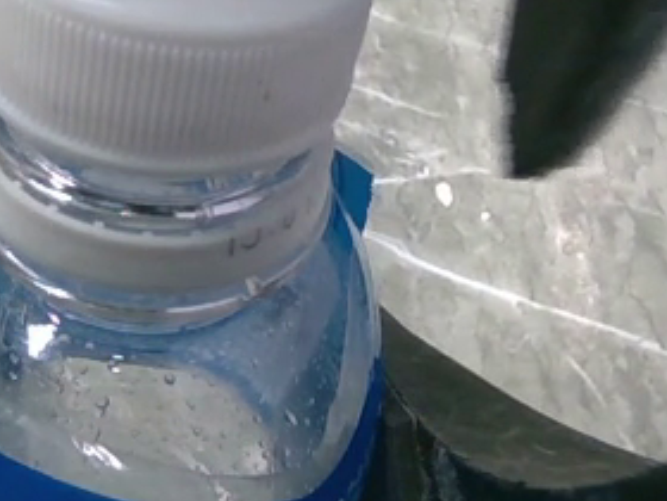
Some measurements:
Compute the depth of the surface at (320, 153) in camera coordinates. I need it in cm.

7.0

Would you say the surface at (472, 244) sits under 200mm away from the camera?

nope

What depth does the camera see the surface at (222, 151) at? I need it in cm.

5.9

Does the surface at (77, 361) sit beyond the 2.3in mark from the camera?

yep

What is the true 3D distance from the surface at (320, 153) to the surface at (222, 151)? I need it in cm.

1.2

